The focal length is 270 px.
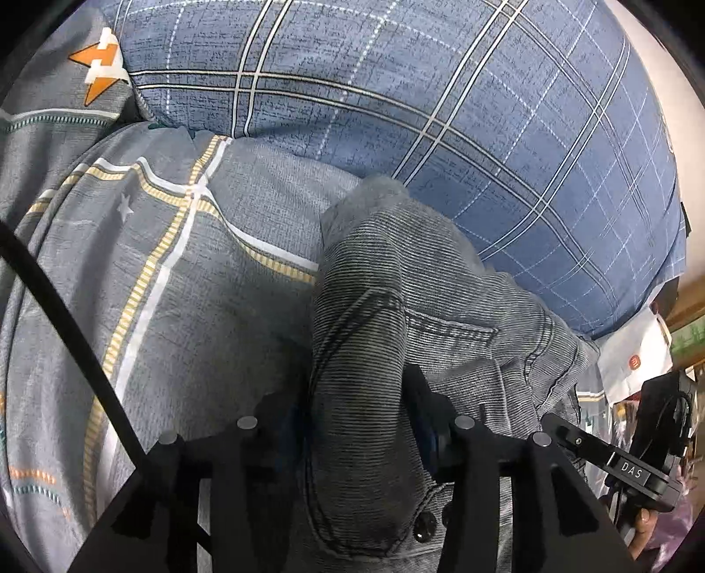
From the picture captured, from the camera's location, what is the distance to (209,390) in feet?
0.34

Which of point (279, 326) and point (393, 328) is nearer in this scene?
point (393, 328)

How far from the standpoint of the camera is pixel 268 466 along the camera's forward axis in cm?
6.3

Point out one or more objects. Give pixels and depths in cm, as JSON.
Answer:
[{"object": "blue plaid pillow", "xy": [441, 110], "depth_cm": 17.2}, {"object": "grey patterned bedspread", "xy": [176, 309], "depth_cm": 11.1}]

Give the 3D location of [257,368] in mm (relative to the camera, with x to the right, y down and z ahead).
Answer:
(-44, 31, 120)

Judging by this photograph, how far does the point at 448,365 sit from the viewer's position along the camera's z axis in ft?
0.41

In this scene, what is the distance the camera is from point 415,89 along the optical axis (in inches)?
6.27

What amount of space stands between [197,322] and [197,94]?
0.20m

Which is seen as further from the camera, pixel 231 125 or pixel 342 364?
pixel 231 125

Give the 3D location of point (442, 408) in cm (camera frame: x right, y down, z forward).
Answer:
(3.2, 3.7, 8.5)

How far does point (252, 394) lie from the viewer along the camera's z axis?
11.3 cm

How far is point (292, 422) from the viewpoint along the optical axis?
8.5 centimetres

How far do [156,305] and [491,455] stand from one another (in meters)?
0.15

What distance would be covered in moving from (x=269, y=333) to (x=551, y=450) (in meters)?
0.13

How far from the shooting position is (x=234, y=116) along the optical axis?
175 millimetres

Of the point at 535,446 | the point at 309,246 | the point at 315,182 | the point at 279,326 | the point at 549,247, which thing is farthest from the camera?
the point at 549,247

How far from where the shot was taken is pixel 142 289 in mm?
105

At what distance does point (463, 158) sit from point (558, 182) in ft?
0.43
